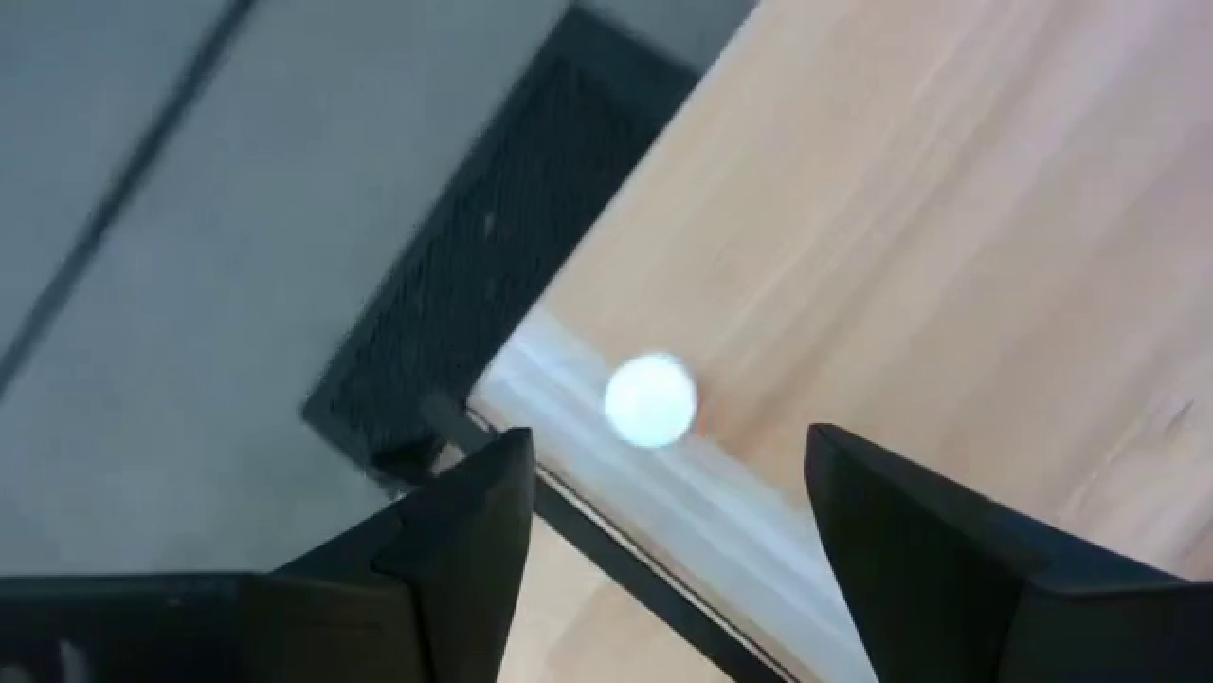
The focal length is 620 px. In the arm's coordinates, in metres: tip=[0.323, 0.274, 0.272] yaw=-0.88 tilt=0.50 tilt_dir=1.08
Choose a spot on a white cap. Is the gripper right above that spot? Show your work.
White cap: at (651, 399)
Spot straight below the gripper: (709, 435)
Error right in the picture ≈ -0.012 m
Error up in the picture ≈ 0.012 m
Picture right, in the arm's axes = (cos(yaw), sin(yaw)) = (cos(-0.88), sin(-0.88)) = (0.637, -0.771)
Picture up, in the arm's axes = (-sin(yaw), cos(yaw)) = (0.771, 0.637)
Move = error right × picture right + error up × picture up = -0.012 × (0.637, -0.771) + 0.012 × (0.771, 0.637) = (0.002, 0.017) m
Goal = tip + move = (0.323, 0.274) + (0.002, 0.017) = (0.325, 0.291) m
Distance to move = √(0.002² + 0.017²) = 0.017 m
Lined up (within 0.02 m)? 0.017 < 0.02, so yes
